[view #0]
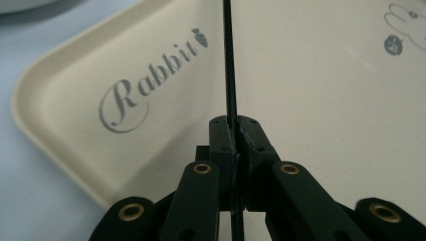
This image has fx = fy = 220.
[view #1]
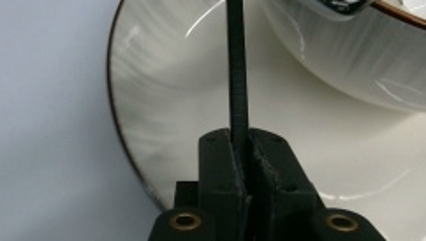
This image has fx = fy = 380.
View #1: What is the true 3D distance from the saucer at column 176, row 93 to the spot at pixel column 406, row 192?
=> 9.4 cm.
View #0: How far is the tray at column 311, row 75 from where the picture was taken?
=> 18.0 cm.
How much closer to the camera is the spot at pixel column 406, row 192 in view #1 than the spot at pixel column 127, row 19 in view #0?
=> 2.2 cm.
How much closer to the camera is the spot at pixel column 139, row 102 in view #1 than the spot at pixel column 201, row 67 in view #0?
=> 2.8 cm.
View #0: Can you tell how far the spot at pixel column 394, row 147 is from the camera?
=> 16.4 cm.
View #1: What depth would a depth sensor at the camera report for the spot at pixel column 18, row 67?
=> 16.5 cm.
